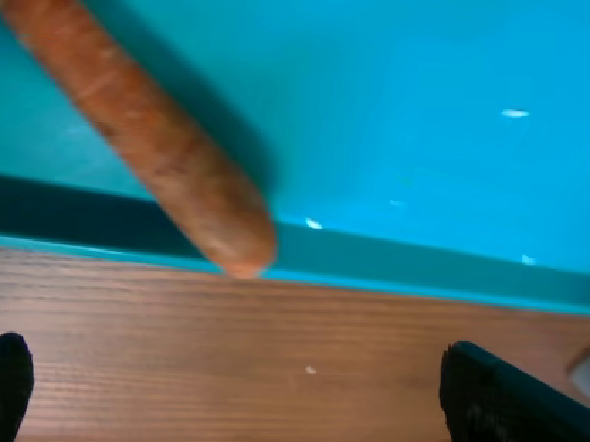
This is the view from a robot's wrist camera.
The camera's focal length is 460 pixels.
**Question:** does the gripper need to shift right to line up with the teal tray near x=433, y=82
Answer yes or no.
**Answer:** yes

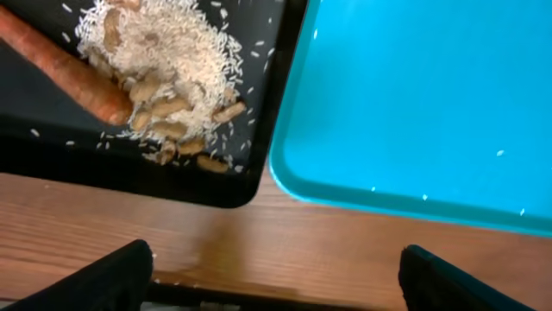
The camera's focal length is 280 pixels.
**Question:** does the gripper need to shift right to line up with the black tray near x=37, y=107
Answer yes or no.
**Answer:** no

